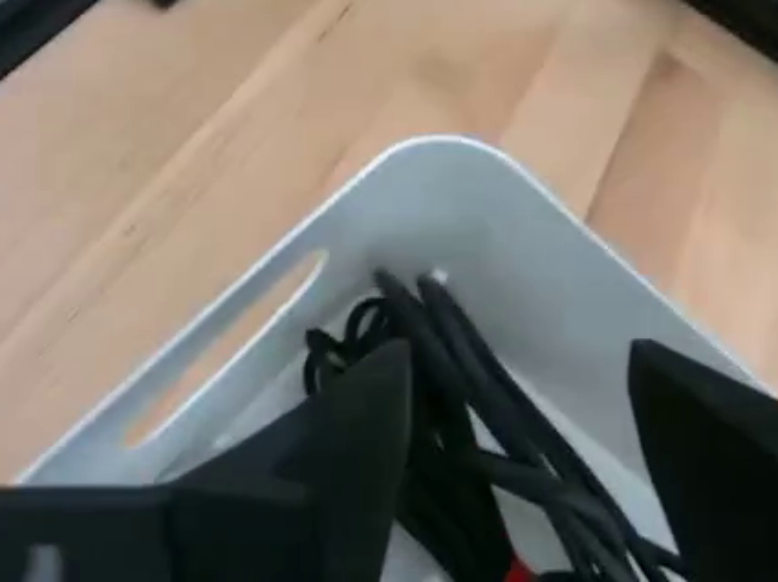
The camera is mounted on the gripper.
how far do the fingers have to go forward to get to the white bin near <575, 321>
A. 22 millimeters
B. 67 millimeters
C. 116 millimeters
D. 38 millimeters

B. 67 millimeters

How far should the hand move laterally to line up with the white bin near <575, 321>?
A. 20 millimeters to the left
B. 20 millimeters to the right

B. 20 millimeters to the right

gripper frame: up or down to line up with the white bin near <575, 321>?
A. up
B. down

B. down

